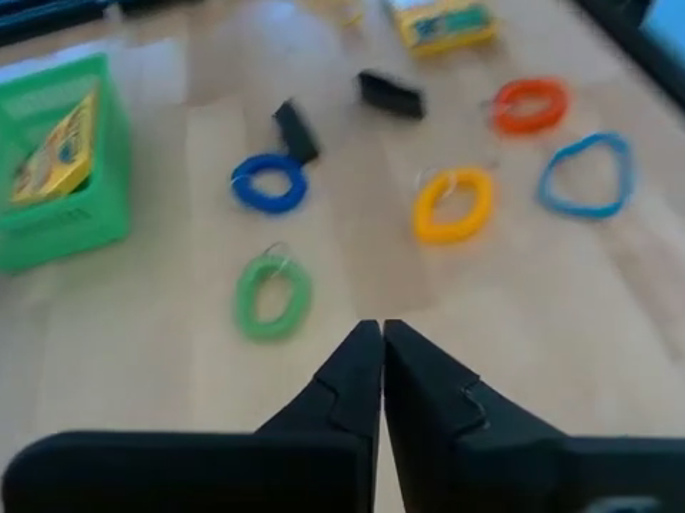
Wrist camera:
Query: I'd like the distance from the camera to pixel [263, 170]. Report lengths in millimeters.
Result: 330
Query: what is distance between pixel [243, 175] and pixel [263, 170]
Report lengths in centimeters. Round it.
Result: 2
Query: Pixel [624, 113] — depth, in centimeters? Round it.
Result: 31
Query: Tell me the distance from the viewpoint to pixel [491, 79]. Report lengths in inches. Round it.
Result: 14
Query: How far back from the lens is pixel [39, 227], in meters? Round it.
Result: 0.28
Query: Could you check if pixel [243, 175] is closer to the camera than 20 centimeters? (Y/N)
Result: N.
